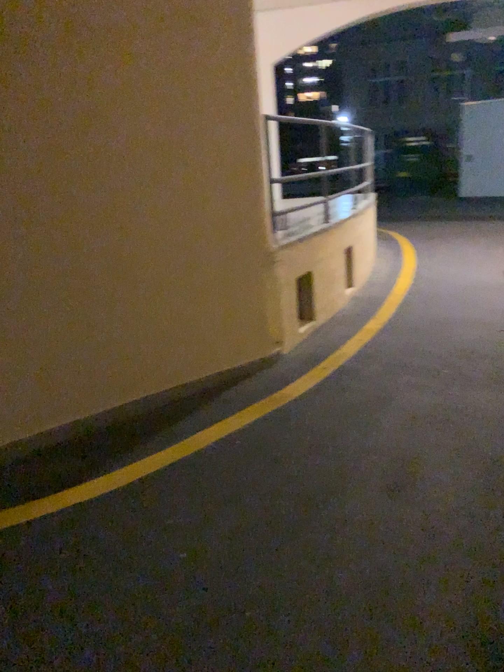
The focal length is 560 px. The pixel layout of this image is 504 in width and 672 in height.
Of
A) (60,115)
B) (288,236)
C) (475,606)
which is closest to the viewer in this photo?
(475,606)

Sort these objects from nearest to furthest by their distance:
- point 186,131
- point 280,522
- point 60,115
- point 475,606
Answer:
point 475,606
point 280,522
point 60,115
point 186,131

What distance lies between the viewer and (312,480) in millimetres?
2645

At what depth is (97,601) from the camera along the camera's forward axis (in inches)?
79.1

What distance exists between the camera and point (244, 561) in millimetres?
2143

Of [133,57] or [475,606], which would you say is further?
[133,57]

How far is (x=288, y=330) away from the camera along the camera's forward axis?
187 inches

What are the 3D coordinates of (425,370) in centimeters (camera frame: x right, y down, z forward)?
(119, 28, 381)

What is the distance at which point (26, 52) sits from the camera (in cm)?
284

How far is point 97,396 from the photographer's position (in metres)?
3.47

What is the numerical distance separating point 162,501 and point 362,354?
2.16 m

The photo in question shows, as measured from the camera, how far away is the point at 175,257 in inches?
145

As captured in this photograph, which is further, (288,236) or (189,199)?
(288,236)

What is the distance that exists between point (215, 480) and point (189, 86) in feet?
7.95

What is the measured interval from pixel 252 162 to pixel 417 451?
2.32 m

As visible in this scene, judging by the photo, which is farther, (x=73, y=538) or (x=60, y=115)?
(x=60, y=115)

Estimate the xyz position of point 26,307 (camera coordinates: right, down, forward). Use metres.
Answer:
(-1.23, -0.12, 3.06)

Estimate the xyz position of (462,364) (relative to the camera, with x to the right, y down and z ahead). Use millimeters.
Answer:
(1453, 250, 3838)

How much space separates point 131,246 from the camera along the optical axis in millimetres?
3447

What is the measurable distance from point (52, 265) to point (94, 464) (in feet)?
3.69

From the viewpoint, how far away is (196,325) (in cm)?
390

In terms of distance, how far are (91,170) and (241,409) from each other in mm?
1664

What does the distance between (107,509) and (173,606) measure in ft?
2.30
